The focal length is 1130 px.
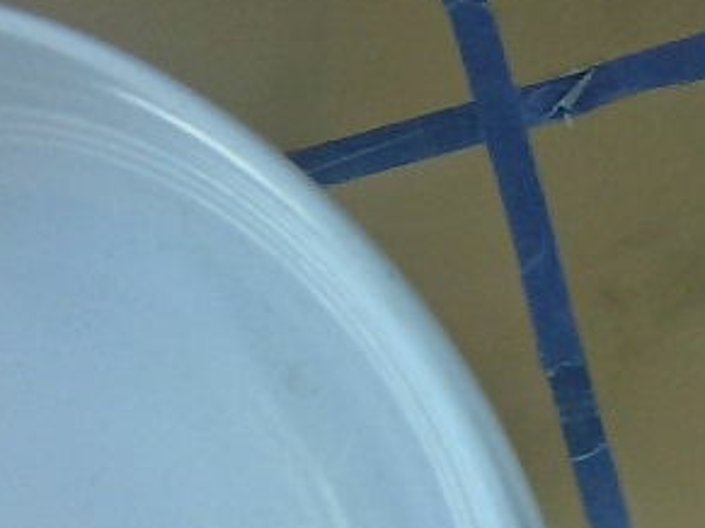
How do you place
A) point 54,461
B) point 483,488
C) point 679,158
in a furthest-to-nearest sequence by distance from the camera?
point 679,158
point 54,461
point 483,488

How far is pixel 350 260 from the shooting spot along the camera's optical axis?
0.458ft

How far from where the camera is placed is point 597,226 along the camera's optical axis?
26.1 cm

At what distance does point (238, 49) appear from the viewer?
271 mm

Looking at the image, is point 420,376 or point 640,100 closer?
point 420,376

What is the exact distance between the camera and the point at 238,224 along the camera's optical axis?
14.8cm

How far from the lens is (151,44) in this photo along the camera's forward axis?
10.81 inches

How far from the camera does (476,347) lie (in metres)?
0.270

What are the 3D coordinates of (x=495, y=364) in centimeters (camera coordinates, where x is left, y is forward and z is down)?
(-3.4, 26.9, 2.4)

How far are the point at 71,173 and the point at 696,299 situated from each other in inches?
6.18

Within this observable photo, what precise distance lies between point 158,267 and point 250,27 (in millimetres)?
125

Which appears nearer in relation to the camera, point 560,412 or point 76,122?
point 76,122

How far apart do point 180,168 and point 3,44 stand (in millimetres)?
25

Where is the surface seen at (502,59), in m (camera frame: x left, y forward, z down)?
(-0.035, 0.260, -0.047)

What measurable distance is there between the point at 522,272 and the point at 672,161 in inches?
1.71

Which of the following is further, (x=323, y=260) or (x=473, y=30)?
(x=473, y=30)

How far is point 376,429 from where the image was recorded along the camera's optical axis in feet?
0.481

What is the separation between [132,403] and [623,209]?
137 mm

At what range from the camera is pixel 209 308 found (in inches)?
6.15

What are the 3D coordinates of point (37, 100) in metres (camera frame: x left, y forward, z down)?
(0.039, 0.150, -0.020)

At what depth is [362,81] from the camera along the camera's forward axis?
26.7 cm

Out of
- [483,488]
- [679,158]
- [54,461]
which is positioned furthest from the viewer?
[679,158]

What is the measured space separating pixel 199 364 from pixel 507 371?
125mm
